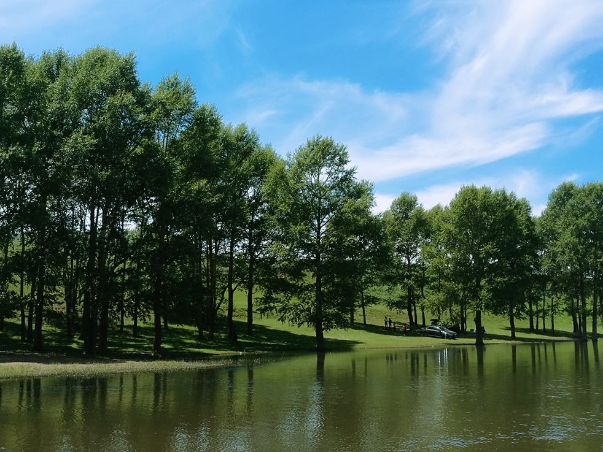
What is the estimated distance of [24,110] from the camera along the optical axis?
3885 cm

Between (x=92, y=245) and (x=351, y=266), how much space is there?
22411 millimetres

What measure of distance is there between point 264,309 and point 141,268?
51.9 feet

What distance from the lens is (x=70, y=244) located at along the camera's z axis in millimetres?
39930

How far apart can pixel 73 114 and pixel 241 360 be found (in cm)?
1948

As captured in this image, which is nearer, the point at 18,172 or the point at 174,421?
the point at 174,421

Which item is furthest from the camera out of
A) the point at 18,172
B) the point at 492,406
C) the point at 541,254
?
the point at 541,254

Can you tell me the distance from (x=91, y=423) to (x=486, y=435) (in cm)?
1117

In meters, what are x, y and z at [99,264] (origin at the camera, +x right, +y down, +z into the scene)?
(-13.66, 2.58, 40.58)

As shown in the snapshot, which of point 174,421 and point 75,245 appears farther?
point 75,245

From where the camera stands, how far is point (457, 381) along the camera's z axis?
95.3ft

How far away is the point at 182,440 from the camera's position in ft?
50.3

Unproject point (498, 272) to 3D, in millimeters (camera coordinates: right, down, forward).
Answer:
(21945, 5221, 67037)

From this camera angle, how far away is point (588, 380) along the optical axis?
94.9 feet

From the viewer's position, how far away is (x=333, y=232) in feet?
173

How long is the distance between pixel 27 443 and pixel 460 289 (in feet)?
184

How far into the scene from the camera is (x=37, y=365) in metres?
32.6

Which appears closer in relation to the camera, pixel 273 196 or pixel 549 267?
pixel 273 196

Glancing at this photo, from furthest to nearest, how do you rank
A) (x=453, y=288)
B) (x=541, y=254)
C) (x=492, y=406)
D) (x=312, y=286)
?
(x=541, y=254)
(x=453, y=288)
(x=312, y=286)
(x=492, y=406)

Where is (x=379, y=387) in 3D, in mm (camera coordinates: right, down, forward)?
(3504, 7237, 26884)

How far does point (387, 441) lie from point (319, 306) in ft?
120

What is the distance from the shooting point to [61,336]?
47640 millimetres

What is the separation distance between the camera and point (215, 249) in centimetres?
5489
